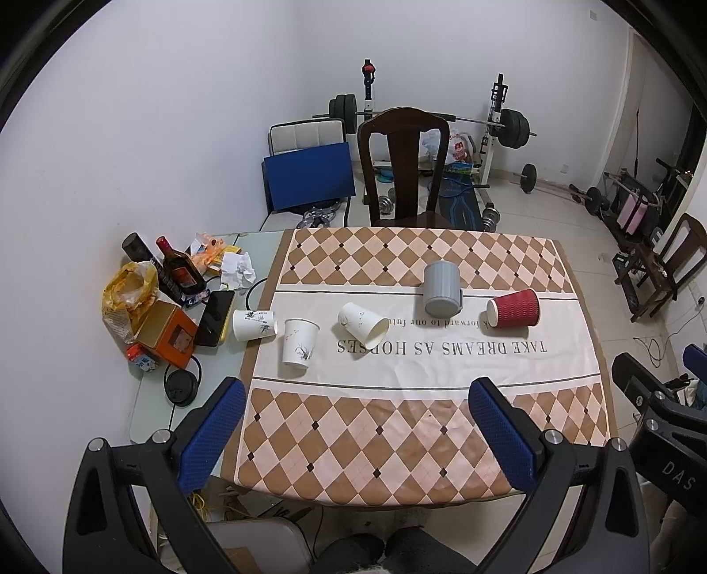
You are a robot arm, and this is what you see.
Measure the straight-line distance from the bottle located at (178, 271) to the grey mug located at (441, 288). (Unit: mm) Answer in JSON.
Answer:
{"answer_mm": 687}
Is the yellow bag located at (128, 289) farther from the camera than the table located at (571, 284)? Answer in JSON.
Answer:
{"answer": false}
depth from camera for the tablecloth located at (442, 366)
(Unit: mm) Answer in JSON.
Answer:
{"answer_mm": 553}
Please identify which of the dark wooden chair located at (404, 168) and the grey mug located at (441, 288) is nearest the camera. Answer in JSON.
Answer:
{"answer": "grey mug"}
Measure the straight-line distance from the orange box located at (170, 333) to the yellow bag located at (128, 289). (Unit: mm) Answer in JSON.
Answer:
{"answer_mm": 155}
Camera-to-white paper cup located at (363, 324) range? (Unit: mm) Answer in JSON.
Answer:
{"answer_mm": 552}
